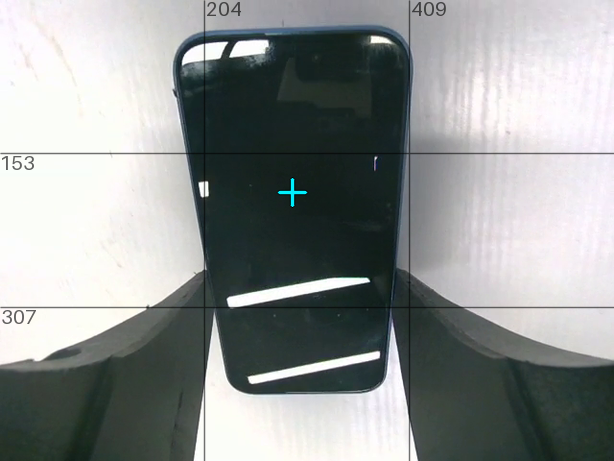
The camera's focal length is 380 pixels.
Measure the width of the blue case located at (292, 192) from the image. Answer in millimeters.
69 mm.
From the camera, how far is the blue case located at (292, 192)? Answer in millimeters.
122 mm.
